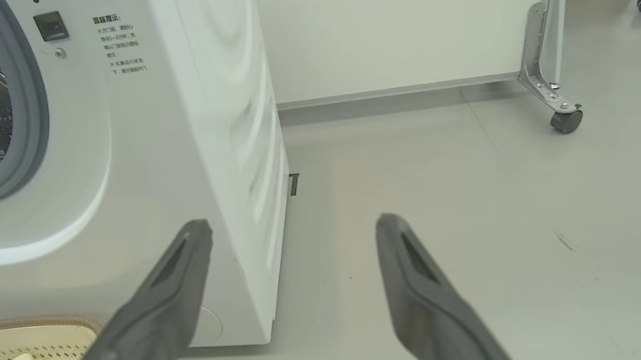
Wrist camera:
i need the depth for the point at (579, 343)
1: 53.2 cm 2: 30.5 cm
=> 1
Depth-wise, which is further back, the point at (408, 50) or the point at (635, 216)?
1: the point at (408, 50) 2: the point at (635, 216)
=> 1
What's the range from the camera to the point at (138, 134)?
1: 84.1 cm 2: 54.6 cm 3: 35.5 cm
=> 3
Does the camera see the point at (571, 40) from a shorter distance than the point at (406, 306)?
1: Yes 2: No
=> 2
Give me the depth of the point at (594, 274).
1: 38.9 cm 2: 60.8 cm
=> 2
